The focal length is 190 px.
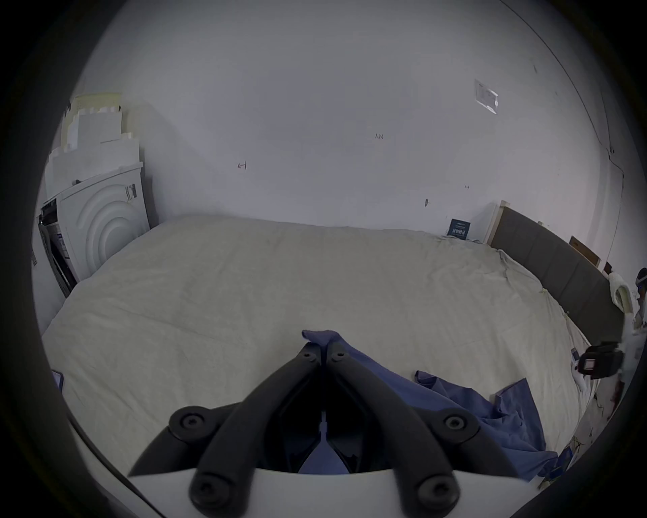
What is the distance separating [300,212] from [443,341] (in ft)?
2.703

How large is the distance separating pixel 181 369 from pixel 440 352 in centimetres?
51.2

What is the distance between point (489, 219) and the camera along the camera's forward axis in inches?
38.46

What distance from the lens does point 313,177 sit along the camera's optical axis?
0.855 metres

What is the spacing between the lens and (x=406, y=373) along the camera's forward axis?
294 mm

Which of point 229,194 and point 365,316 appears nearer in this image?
point 365,316

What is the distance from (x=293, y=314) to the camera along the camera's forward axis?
0.398 meters

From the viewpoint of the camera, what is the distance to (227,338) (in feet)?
1.038

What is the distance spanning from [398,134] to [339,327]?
895 millimetres

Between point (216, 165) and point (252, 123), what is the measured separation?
0.275 meters

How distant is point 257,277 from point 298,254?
178 mm

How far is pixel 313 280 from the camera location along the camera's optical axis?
20.33 inches

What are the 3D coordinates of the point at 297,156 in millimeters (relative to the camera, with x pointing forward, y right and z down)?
(803, -123, -478)

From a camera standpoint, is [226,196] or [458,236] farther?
[458,236]

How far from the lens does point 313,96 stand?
2.154 ft

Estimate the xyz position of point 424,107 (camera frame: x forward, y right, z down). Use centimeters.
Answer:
(66.7, 50.0, -76.0)

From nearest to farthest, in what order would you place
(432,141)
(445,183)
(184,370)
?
(184,370)
(432,141)
(445,183)

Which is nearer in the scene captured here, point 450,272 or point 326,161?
point 450,272

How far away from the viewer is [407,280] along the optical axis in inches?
21.99

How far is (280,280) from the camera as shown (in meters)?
0.499

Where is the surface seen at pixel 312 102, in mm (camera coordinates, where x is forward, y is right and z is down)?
(672, -51, -709)

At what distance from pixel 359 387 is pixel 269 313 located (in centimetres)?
35.7

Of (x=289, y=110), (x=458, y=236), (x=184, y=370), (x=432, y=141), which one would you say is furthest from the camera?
(x=458, y=236)
